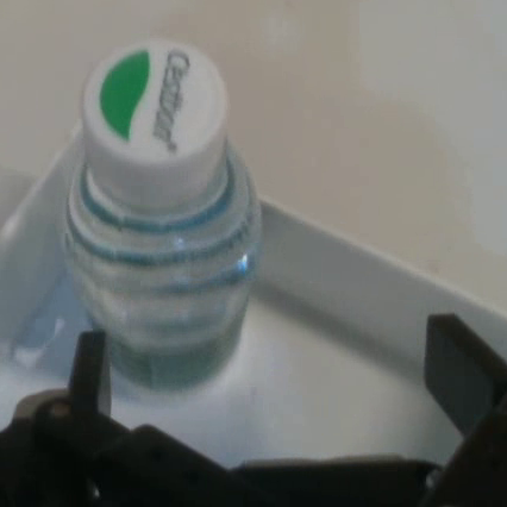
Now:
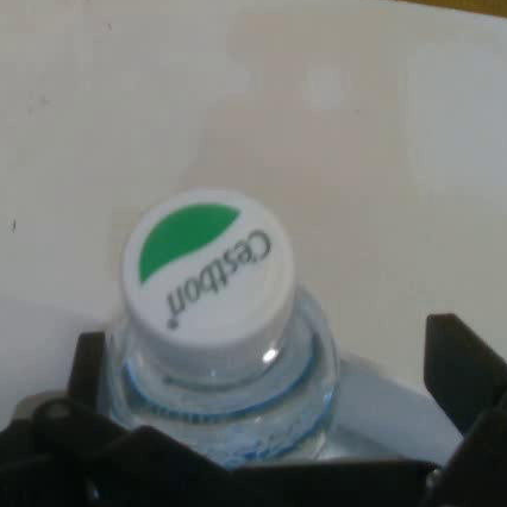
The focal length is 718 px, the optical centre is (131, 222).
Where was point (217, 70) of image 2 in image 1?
out of view
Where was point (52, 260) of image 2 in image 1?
[0, 124]
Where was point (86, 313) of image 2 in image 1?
[30, 173]
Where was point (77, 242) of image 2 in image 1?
[25, 109]
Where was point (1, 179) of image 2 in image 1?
out of view
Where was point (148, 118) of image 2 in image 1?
out of view
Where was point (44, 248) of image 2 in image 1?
out of view
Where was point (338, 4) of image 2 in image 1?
out of view
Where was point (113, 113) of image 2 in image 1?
out of view
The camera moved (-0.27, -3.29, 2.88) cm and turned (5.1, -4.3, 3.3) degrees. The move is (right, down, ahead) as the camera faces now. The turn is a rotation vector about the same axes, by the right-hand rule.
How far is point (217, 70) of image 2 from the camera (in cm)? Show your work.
Same point in image 1: out of view, so can't triangulate
Depth by eye ≈ 39.6 cm
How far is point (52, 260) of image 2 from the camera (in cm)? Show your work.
Same point in image 1: (0, 124)
Lens distortion: small
Corrected for the turn = (0, 124) rotated by (-5.1, 4.3, -3.3) degrees = (52, 195)
Parallax in y = 195 - 260 = -65 px
Pixels from centre = 195 - 222 = -27 px
Depth = (focal length · move down - pixels from centre · move ahead) / parallax = (718 · (-3.29) - (-27) · 2.88) / (-65) = (-2362.22 - (-77.76)) / (-65) = -2284.46 / (-65) = 35.1 cm
